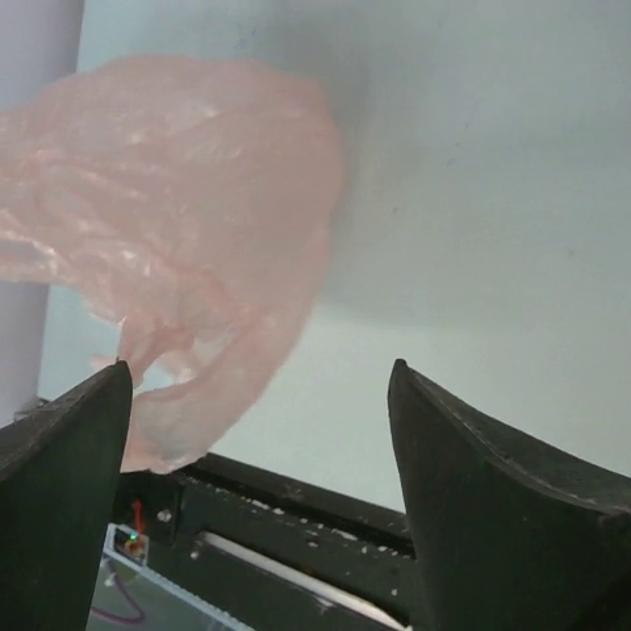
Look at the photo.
What lateral correction lines the TCP up with the trash bag at [141, 191]? left: 0.082 meters
How much further along its pointing direction must the tool tip go to reach the level of the trash bag at [141, 191]? 0.231 meters
